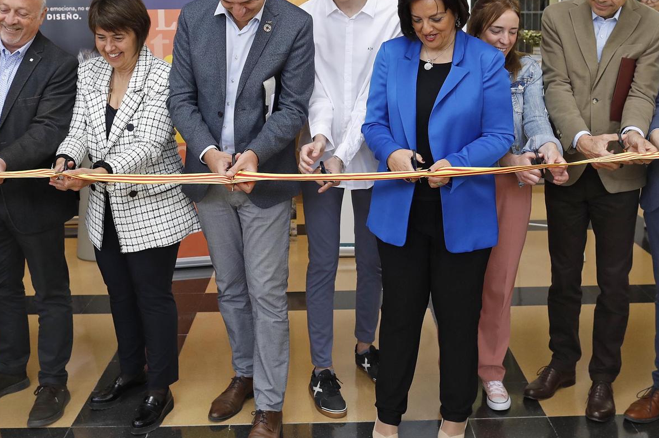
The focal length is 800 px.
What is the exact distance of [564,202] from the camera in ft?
10.6

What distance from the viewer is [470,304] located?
112 inches

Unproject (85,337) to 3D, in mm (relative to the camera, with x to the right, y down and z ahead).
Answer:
(-1254, 607, 4089)

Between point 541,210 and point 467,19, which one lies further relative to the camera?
point 541,210

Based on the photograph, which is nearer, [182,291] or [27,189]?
[27,189]

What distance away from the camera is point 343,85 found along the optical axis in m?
3.24

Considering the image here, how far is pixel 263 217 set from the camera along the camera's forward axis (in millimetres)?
2935

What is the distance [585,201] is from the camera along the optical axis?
3.22m

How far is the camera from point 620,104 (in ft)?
10.0

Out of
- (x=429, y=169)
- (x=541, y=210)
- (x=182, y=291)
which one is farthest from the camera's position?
(x=541, y=210)

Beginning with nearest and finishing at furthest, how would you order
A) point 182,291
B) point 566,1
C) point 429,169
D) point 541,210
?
point 429,169, point 566,1, point 182,291, point 541,210

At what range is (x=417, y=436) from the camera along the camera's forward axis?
3.12 meters

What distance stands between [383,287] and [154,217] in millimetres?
909

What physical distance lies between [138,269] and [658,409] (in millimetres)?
2106

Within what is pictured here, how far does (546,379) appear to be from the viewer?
11.3 feet

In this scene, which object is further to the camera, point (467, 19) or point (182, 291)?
point (182, 291)

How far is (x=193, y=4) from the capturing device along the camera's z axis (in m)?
2.95

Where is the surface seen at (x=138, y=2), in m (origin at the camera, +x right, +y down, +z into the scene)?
(-0.72, -0.82, 2.93)

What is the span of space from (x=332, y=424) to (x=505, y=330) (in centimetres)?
82

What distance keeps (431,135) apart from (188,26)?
100 cm

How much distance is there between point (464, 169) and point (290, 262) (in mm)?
2919

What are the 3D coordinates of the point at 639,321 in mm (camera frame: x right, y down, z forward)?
(1608, 525, 4263)

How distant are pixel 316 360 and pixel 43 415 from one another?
113cm
